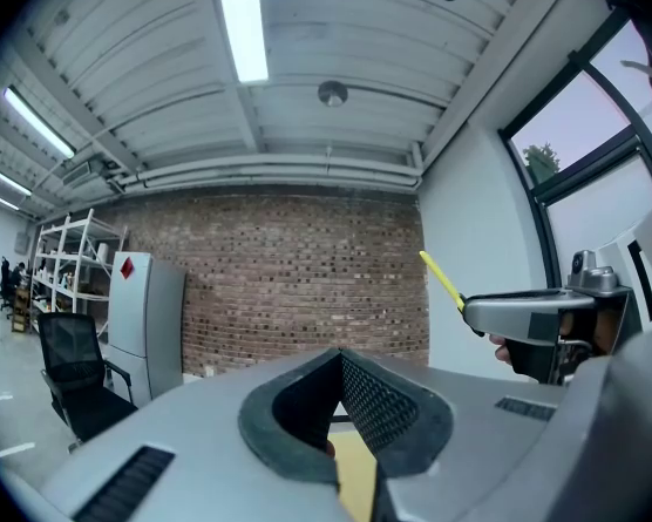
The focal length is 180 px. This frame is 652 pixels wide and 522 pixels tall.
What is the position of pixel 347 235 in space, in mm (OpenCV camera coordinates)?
(222, -267, 1800)

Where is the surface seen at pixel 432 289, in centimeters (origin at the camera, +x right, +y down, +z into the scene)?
(110.2, 29.5, 165.0)

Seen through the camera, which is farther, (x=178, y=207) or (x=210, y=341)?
(x=178, y=207)

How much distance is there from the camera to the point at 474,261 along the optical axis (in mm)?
1112

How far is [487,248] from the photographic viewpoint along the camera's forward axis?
0.985 meters

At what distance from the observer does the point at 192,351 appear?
4.779 feet

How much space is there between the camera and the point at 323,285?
168.1 centimetres

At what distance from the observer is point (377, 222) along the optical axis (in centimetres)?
185.2

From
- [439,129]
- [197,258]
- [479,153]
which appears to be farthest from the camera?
[197,258]

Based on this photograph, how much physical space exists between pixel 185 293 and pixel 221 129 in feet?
5.643

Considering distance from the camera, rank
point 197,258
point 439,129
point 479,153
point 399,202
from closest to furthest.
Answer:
point 479,153 → point 439,129 → point 197,258 → point 399,202

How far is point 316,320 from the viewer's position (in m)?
1.608

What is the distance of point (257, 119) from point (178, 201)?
1359 millimetres

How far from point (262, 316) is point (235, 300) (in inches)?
12.04

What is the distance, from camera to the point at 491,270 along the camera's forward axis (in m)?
0.938

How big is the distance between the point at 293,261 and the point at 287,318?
1.808 ft

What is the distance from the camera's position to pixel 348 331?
1602 mm

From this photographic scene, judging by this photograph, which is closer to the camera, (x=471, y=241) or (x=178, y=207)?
(x=471, y=241)

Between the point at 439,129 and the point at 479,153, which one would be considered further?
the point at 439,129

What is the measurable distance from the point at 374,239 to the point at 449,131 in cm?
126.8

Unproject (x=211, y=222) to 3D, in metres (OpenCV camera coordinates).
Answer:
(-1.251, -0.421, 1.746)

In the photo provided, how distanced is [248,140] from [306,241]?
1.144m

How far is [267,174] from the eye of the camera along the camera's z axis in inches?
66.05
